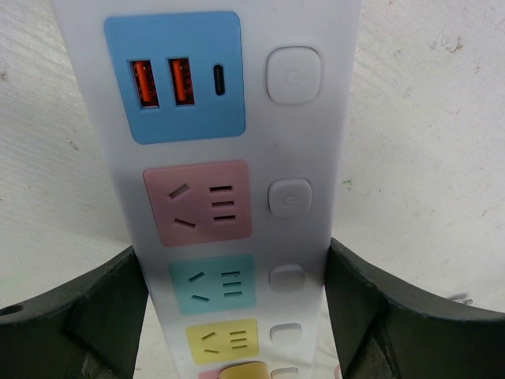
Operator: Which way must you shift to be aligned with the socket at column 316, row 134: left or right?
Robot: Right.
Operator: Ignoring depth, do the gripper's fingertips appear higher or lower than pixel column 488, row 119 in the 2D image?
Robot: Lower.
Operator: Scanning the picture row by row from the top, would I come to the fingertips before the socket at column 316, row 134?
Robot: No.
